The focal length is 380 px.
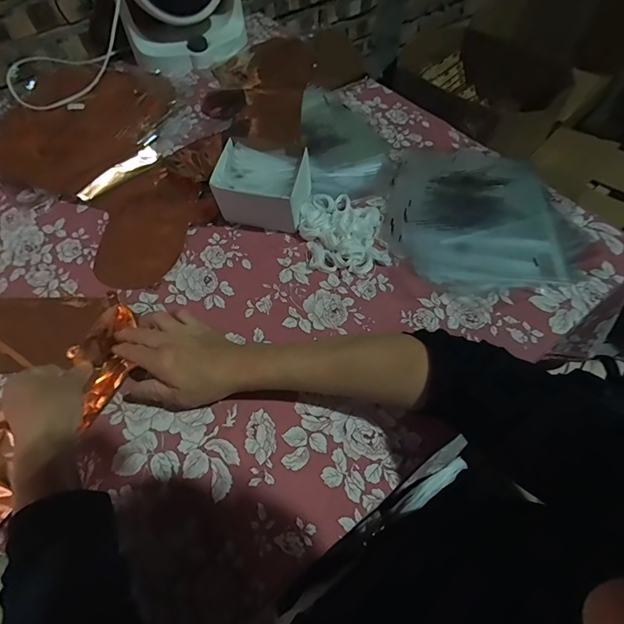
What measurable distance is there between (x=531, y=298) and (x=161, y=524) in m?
0.488

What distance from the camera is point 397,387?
34.4 cm

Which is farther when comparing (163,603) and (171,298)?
(171,298)

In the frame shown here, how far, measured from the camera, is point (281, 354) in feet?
1.273

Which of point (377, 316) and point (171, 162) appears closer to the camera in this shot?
point (377, 316)

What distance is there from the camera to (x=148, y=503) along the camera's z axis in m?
0.377

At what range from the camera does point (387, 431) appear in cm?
40.9

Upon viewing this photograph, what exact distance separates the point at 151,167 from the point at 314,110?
0.985 feet

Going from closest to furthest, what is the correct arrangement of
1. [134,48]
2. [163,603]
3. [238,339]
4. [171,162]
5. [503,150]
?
[163,603] → [238,339] → [171,162] → [134,48] → [503,150]

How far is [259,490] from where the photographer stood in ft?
1.265

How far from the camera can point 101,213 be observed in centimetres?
59.8

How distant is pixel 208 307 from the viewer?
501mm

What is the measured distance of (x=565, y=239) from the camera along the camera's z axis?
20.56 inches

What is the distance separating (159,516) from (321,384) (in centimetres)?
20.0

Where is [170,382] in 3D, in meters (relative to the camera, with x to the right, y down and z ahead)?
(-0.143, 0.071, 0.389)

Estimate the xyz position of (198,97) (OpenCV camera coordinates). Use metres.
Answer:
(-0.223, -0.420, 0.753)

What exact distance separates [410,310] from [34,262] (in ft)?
1.732

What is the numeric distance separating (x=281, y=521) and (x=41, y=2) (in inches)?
40.85

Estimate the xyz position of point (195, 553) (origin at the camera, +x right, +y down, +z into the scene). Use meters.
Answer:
(-0.107, 0.221, 0.352)

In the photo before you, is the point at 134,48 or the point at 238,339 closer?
the point at 238,339

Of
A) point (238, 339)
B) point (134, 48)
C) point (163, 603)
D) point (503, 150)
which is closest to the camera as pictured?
point (163, 603)

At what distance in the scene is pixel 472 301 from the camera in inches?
19.18

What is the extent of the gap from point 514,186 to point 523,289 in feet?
0.592
